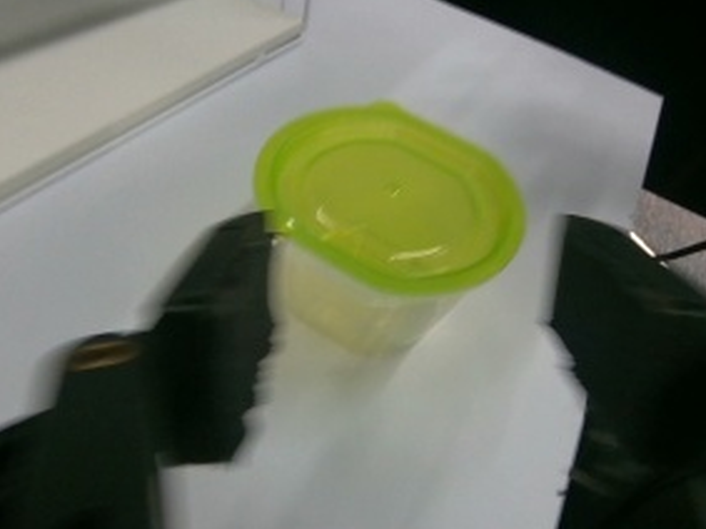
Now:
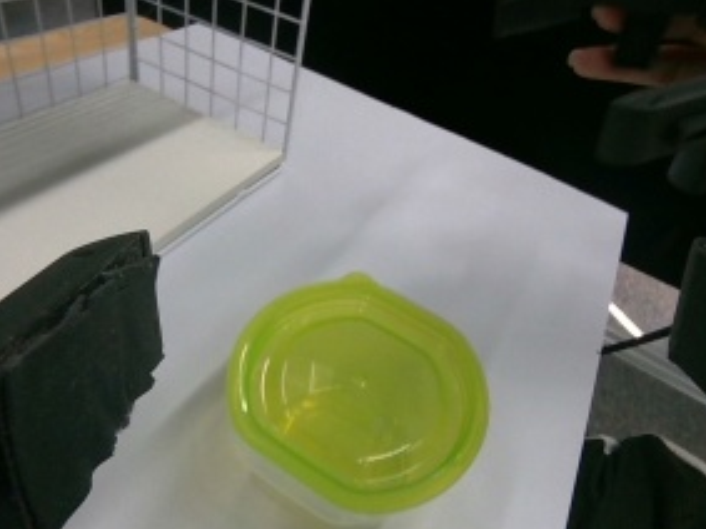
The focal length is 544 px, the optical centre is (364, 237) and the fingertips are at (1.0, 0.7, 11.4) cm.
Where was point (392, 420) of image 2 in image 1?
[426, 225]
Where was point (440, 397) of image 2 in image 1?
[474, 211]
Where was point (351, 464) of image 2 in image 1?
[387, 260]
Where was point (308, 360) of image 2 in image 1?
[336, 173]
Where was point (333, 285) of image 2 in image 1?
[359, 110]
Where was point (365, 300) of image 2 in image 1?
[393, 126]
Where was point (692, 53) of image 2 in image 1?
out of view
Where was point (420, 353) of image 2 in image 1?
[451, 174]
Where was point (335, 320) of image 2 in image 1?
[363, 142]
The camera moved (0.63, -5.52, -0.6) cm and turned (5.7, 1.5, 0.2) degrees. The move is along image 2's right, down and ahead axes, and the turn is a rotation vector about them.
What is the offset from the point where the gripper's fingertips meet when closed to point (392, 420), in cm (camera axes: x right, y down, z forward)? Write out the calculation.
Same point in image 1: (426, 225)
Lens distortion: small
Without the rotation = (426, 225) rotated by (-5.7, -1.5, -0.2) degrees = (412, 279)
Parallax in y = 279 - 420 = -141 px
Pixels from centre = 279 - 237 = 42 px
Depth = (focal length · move down - pixels from centre · move ahead) / parallax = (544 · (-5.52) - 42 · (-0.6)) / (-141) = (-3002.88 - (-25.2)) / (-141) = -2977.68 / (-141) = 21.1 cm
Right of the camera = (x - centre x) · depth / focal length = (392 - 364) · 21.1 / 544 = 1.1 cm
Down from the camera = (y - centre y) · depth / focal length = (420 - 237) · 21.1 / 544 = 7.1 cm
Offset = (right, down, depth) - fingertips = (1.1, 7.1, 21.1) - (1.0, 0.7, 11.4) = (0.1, 6.4, 9.7) cm
Between the fingers? no
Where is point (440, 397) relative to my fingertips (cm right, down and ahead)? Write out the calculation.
Same point in image 1: (474, 211)
Lens distortion: small
Without the rotation = (474, 211) rotated by (-5.7, -1.5, -0.2) degrees = (459, 265)
Parallax in y = 265 - 397 = -132 px
Pixels from centre = 265 - 237 = 28 px
Depth = (focal length · move down - pixels from centre · move ahead) / parallax = (544 · (-5.52) - 28 · (-0.6)) / (-132) = (-3002.88 - (-16.8)) / (-132) = -2986.08 / (-132) = 22.6 cm
Right of the camera = (x - centre x) · depth / focal length = (440 - 364) · 22.6 / 544 = 3.2 cm
Down from the camera = (y - centre y) · depth / focal length = (397 - 237) · 22.6 / 544 = 6.6 cm
Offset = (right, down, depth) - fingertips = (3.2, 6.6, 22.6) - (1.0, 0.7, 11.4) = (2.2, 5.9, 11.2) cm
Between the fingers? no
